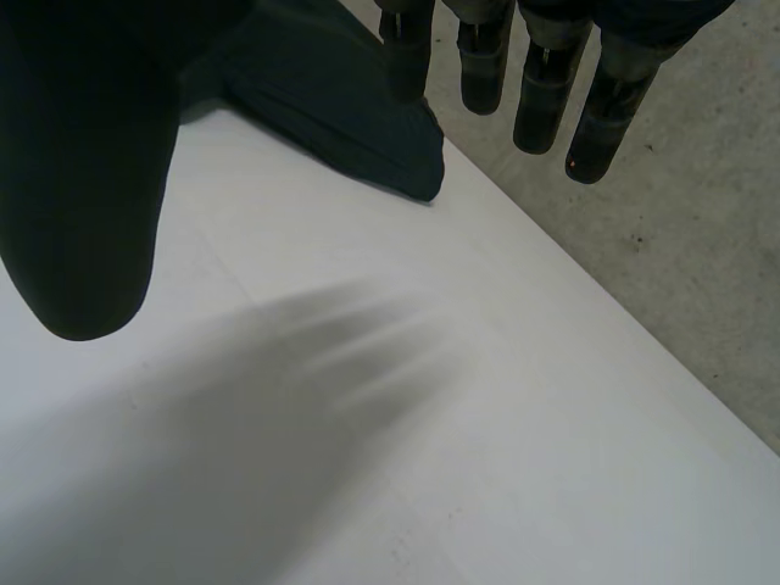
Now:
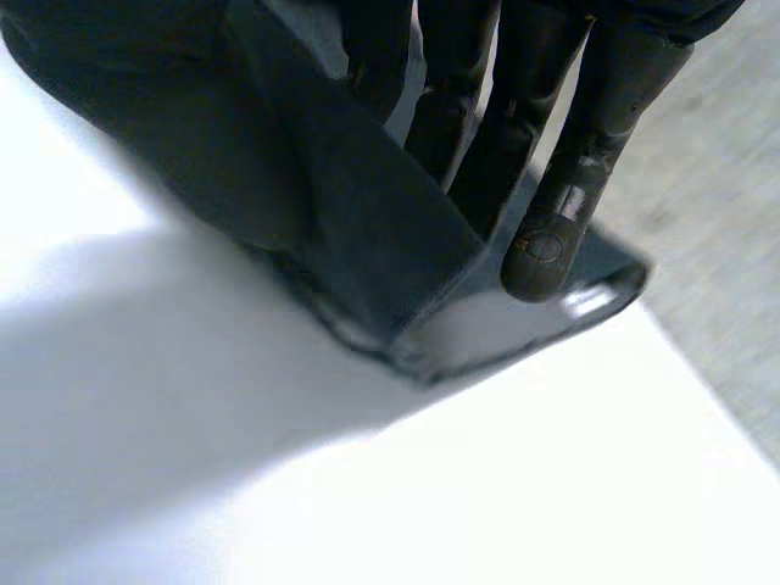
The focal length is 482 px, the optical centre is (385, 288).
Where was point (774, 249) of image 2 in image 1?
[735, 257]
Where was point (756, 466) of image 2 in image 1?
[752, 445]
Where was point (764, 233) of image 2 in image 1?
[725, 245]
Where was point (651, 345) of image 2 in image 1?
[644, 350]
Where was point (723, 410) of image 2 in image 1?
[718, 399]
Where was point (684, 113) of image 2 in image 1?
[643, 155]
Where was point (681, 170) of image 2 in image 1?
[649, 200]
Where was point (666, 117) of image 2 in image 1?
[629, 159]
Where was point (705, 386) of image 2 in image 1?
[698, 381]
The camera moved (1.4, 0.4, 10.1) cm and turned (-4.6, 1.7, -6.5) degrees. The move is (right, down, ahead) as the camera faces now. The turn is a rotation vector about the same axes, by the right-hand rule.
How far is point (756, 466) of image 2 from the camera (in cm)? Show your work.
Match in image 1: (752, 445)
Lens distortion: small
Corrected for the turn = (752, 445) rotated by (4.6, -1.7, 6.5) degrees = (704, 438)
Shift in x = 704 - 756 = -52 px
Pixels from centre = 704 - 385 = 319 px
Depth = (focal length × move right - pixels from centre × move ahead) / shift = (482 × 1.4 - 319 × 10.1) / (-52) = (674.8 - 3221.9) / (-52) = -2547.1 / (-52) = 49.0 cm
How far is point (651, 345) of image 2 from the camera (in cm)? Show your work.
Match in image 1: (644, 350)
Lens distortion: small
Corrected for the turn = (644, 350) rotated by (4.6, -1.7, 6.5) degrees = (617, 338)
Shift in x = 617 - 651 = -34 px
Pixels from centre = 617 - 385 = 232 px
Depth = (focal length × move right - pixels from centre × move ahead) / shift = (482 × 1.4 - 232 × 10.1) / (-34) = (674.8 - 2343.2) / (-34) = -1668.4 / (-34) = 49.1 cm
